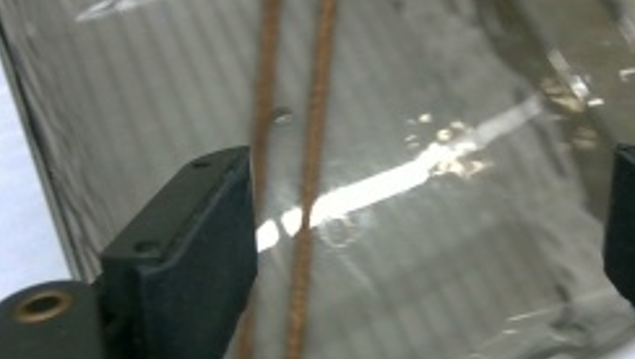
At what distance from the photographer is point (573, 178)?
191mm

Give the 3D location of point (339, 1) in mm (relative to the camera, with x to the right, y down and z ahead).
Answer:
(11, -85, 263)

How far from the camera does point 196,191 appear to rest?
87mm

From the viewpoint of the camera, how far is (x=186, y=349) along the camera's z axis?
76 mm

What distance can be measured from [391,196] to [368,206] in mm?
11

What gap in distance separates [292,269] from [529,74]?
114mm

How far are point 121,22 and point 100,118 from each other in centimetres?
4.7

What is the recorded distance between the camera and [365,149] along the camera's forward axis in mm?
240

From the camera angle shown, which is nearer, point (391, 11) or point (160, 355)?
point (160, 355)

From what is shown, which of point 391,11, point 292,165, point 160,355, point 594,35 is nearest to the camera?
point 160,355

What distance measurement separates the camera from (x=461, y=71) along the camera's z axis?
0.233 m

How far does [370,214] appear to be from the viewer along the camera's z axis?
0.230 metres

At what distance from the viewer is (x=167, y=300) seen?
2.78 inches

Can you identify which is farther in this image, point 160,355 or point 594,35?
point 594,35

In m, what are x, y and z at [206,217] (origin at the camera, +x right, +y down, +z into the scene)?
(-0.015, 0.005, 0.082)

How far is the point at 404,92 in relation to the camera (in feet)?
0.820

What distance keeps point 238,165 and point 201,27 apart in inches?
6.96

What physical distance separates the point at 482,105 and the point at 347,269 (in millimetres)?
87

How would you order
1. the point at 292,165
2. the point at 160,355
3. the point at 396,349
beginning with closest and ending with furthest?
the point at 160,355 → the point at 396,349 → the point at 292,165

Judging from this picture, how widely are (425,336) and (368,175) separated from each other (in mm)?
68

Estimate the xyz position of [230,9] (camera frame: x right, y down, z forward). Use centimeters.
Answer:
(-3.9, -7.8, 26.0)

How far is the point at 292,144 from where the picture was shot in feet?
0.781

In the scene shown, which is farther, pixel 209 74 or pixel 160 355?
pixel 209 74
